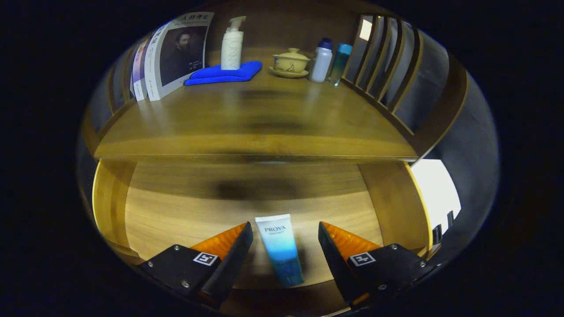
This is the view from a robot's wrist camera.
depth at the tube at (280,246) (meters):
0.15
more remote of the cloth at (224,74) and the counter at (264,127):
cloth
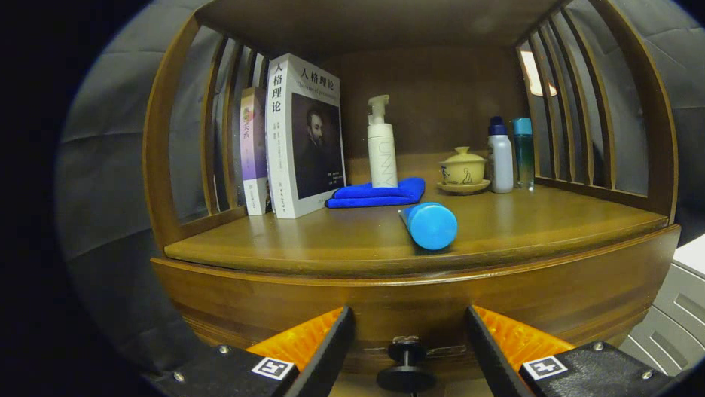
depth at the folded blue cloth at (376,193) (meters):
0.35
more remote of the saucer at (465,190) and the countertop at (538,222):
saucer
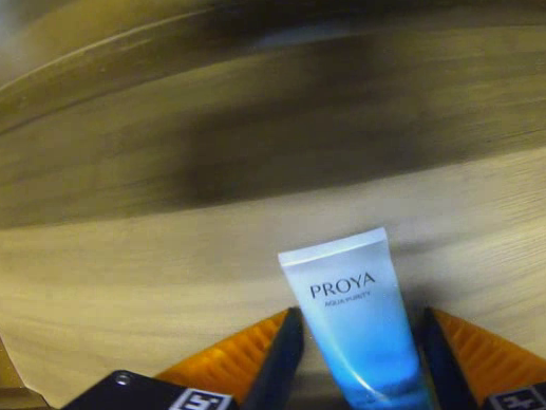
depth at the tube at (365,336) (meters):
0.12
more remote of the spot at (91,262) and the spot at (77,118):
spot at (77,118)
